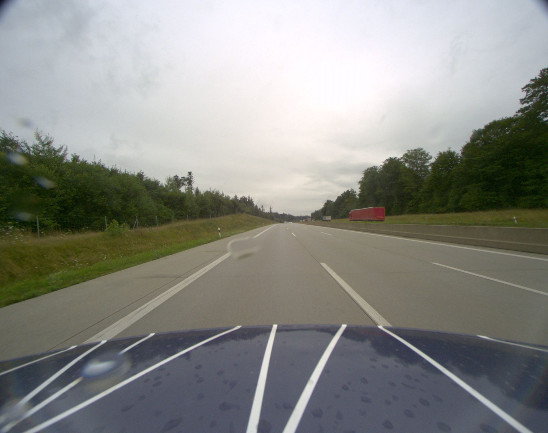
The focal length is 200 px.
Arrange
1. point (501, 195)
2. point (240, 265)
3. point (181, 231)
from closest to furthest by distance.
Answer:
point (240, 265), point (181, 231), point (501, 195)

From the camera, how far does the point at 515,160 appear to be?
3897cm

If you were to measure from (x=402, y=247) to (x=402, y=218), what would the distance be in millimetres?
51676

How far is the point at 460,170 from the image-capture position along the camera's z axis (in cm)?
4724

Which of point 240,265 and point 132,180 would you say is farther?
point 132,180

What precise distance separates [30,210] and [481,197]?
70.8 meters

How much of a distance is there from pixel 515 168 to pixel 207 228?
57.7 metres

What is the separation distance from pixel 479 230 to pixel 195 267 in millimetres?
13486

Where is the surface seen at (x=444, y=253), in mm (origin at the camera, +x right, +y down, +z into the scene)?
(7484, 1630, 8873)

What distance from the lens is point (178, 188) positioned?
187 feet

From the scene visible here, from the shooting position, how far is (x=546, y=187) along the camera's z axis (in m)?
34.6

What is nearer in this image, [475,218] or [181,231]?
[181,231]

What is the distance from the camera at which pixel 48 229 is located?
1867cm

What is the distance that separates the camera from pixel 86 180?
25661 millimetres

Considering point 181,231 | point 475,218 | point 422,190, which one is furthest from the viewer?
point 422,190

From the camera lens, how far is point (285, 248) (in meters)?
12.1

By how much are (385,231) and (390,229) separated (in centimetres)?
96

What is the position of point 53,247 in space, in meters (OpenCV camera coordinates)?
(-10.23, 1.44, 9.55)

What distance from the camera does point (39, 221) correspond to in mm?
17634

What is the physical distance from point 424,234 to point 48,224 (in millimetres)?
30574

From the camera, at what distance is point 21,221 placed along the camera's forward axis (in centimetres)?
1689

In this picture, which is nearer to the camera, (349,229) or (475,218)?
(349,229)

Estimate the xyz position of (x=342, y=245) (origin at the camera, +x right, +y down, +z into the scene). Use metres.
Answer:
(4.22, 1.79, 12.40)
